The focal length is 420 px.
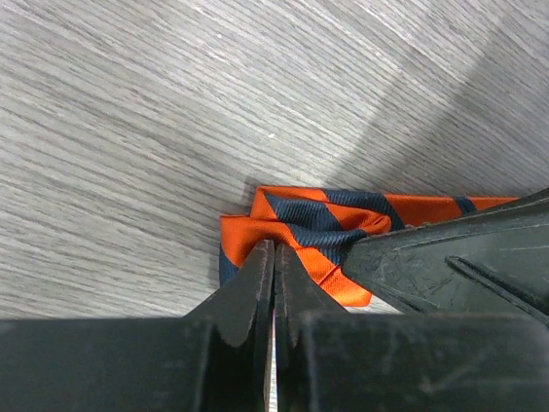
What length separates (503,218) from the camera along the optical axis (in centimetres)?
12.7

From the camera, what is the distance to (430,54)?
0.523 feet

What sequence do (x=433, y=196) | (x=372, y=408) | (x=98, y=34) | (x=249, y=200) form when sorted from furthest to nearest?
1. (x=433, y=196)
2. (x=249, y=200)
3. (x=98, y=34)
4. (x=372, y=408)

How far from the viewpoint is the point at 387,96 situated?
159mm

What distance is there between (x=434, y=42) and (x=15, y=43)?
14.1 centimetres

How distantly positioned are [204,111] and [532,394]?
125 mm

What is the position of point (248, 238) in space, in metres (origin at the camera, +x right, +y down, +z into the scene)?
(-0.009, 0.011, 0.149)

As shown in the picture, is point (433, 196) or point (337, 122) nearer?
point (337, 122)

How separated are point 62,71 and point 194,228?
0.064m

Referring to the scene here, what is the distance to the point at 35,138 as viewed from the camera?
0.126m

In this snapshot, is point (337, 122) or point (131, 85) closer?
point (131, 85)

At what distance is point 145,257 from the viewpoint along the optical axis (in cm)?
14.8

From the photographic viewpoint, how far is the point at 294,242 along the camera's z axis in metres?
0.151

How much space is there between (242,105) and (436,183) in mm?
91

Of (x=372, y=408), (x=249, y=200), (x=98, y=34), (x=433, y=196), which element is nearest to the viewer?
(x=372, y=408)

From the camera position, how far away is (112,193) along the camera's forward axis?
138 mm

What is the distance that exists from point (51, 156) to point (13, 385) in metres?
0.113

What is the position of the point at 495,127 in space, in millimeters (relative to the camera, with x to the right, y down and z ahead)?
(96, -34, 180)

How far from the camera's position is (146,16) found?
0.126 meters

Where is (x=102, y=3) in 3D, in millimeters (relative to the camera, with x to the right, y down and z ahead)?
(-50, -59, 121)

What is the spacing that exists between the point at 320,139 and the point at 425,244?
0.173ft

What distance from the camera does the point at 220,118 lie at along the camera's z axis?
0.142 meters

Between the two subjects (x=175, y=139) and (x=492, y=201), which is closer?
(x=175, y=139)
